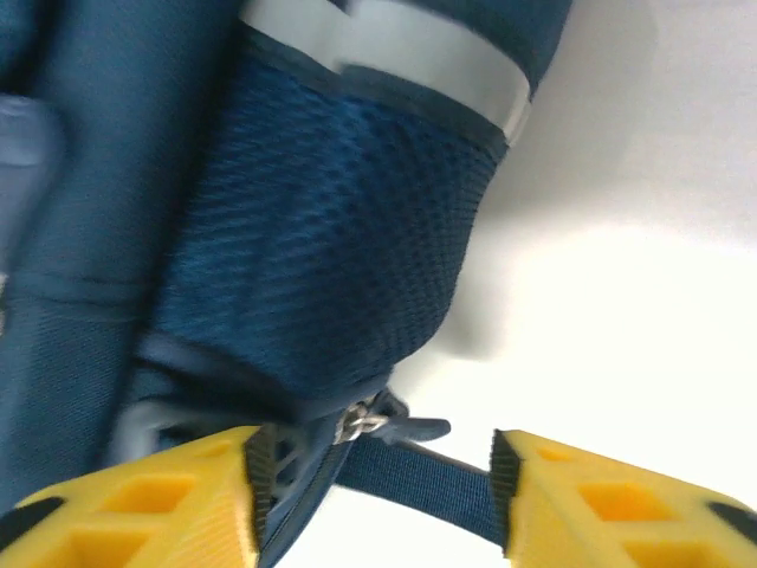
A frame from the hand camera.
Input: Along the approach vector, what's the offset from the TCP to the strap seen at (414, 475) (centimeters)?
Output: About 7.1 centimetres
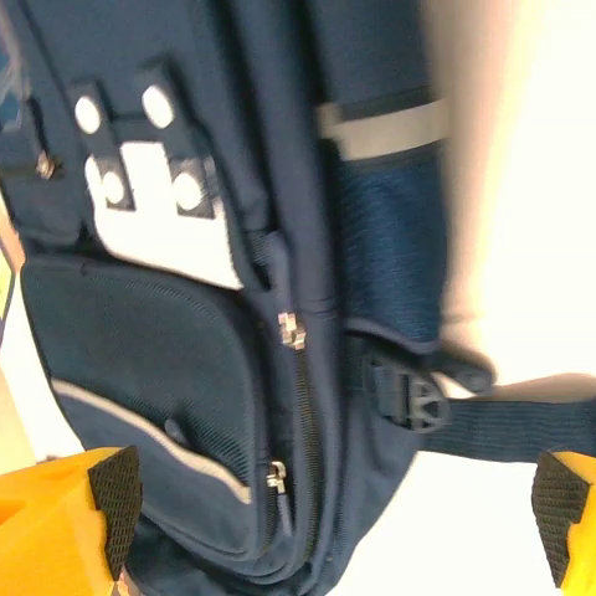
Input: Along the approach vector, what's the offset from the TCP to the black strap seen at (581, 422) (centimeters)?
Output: About 6.1 centimetres
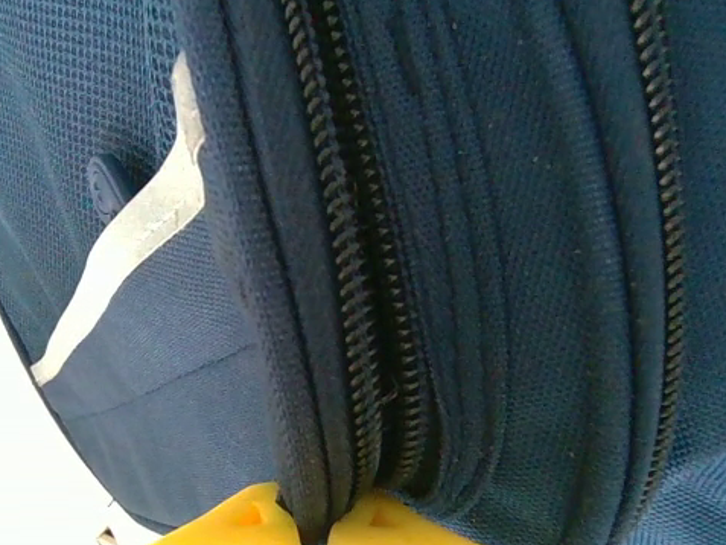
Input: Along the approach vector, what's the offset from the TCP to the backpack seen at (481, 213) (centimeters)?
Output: About 1.2 centimetres
